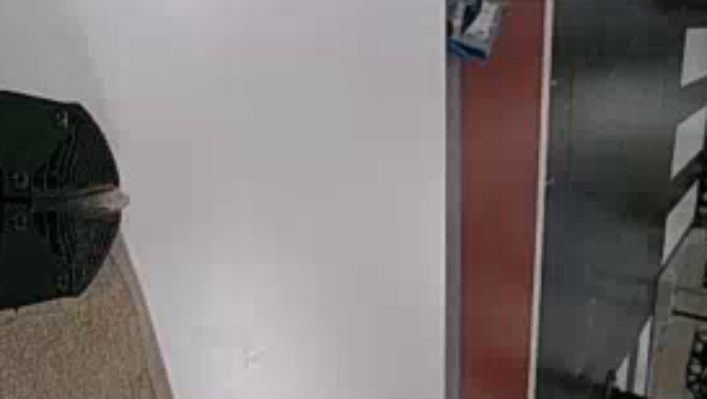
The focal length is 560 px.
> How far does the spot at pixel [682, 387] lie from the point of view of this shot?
It's 315 in away.
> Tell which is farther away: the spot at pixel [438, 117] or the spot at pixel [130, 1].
The spot at pixel [438, 117], by depth.
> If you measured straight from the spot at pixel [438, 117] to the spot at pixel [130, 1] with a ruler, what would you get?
Somewhere around 9 in.
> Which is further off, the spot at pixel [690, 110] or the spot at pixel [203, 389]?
The spot at pixel [690, 110] is the more distant one.
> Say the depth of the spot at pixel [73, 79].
Around 8 in.
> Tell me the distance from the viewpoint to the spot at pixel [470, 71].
It's 87 in away.
